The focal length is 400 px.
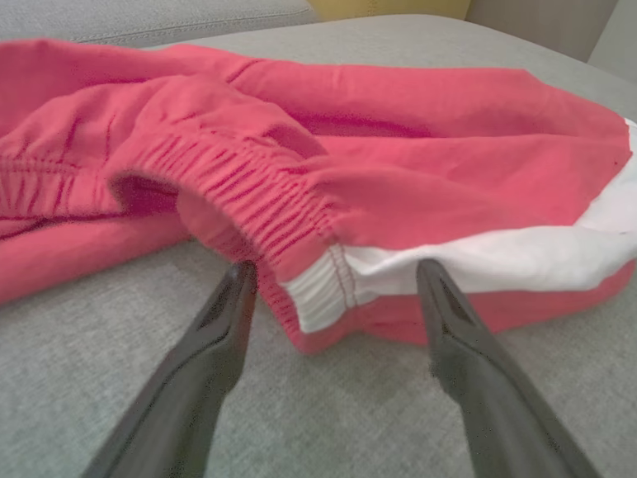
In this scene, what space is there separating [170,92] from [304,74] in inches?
2.28

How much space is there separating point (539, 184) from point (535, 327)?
6.8 centimetres

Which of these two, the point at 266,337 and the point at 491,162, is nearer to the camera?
the point at 266,337

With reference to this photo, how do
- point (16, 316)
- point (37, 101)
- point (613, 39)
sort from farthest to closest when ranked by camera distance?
point (613, 39)
point (37, 101)
point (16, 316)

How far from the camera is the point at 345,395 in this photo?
11.6 centimetres

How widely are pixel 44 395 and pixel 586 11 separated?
0.936 metres

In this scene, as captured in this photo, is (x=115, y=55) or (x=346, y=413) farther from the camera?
(x=115, y=55)

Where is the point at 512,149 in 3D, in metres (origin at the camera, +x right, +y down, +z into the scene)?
(0.089, -0.041, 0.180)

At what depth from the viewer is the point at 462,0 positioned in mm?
732

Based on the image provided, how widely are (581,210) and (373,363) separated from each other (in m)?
0.122

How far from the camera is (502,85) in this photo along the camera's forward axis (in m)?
0.191

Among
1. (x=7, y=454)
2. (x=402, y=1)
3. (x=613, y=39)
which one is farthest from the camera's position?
(x=613, y=39)

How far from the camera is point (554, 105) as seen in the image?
0.204 metres

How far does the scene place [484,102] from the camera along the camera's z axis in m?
0.184

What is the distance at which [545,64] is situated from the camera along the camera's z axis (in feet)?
1.315

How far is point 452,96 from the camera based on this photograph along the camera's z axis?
0.180 m

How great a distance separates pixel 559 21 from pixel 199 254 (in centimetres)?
82.7

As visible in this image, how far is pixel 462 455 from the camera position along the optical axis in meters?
0.110

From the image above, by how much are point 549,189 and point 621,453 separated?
0.107m

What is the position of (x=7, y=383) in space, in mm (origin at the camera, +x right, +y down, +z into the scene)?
(-82, 38, 106)

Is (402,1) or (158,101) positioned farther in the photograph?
(402,1)

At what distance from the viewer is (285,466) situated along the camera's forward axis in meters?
0.101

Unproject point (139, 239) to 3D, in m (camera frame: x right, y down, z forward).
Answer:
(-0.059, 0.000, 0.135)
